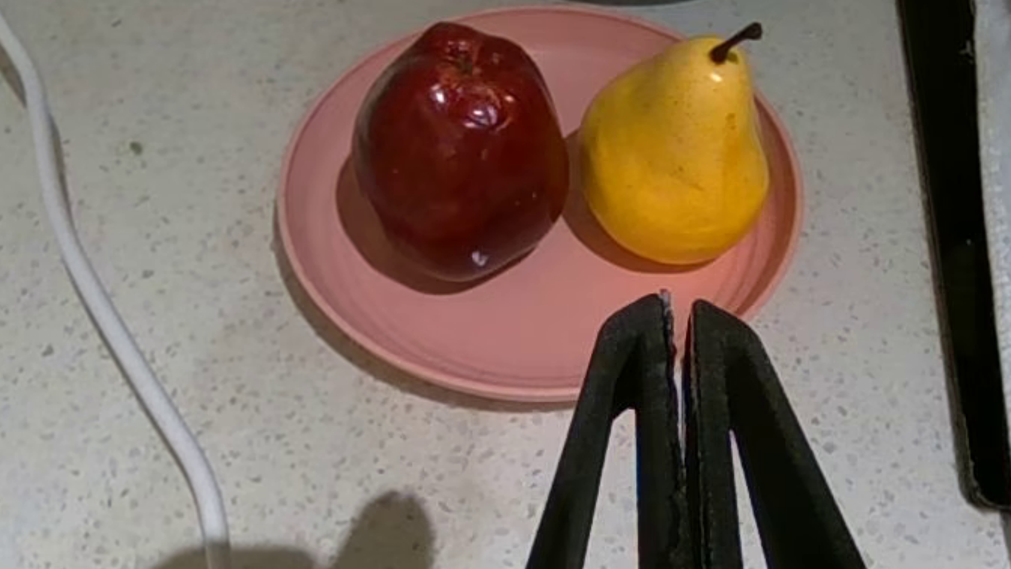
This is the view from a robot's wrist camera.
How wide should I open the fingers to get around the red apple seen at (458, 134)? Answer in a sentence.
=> The real-world width of the red apple seen at (458, 134) is close to 6.9 cm.
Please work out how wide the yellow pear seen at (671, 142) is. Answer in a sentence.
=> The breadth of the yellow pear seen at (671, 142) is about 6.3 cm.
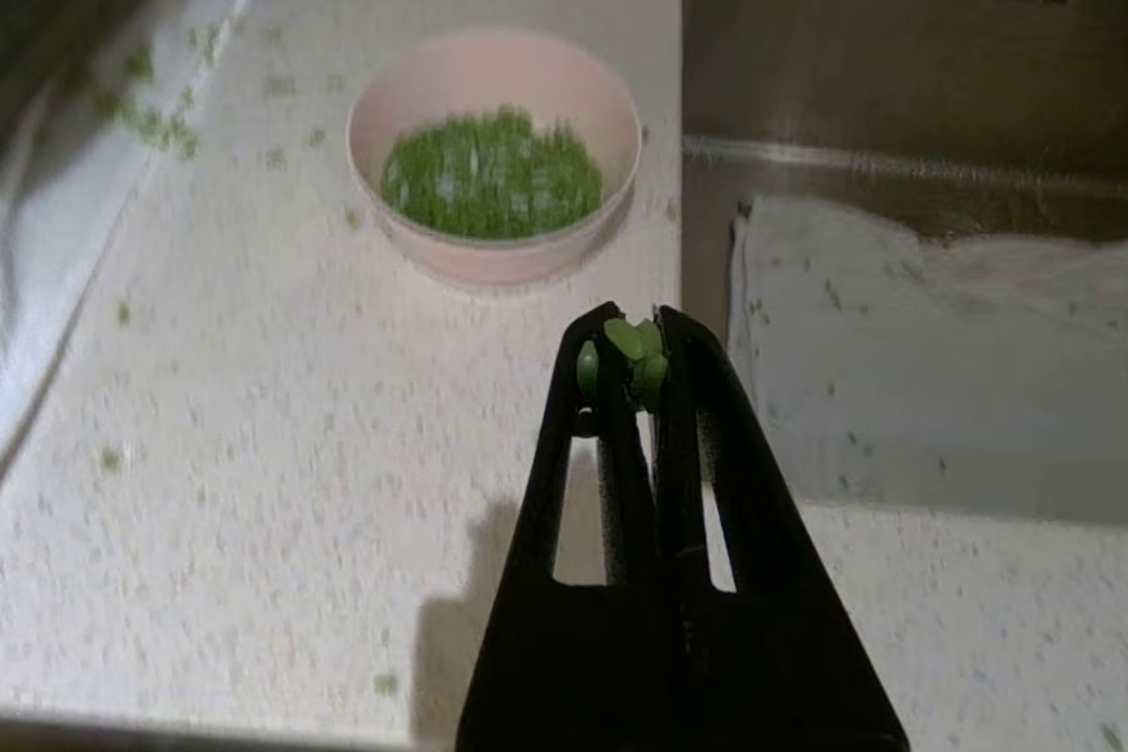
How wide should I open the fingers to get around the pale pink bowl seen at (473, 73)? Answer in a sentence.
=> The real-world width of the pale pink bowl seen at (473, 73) is close to 11.6 cm.
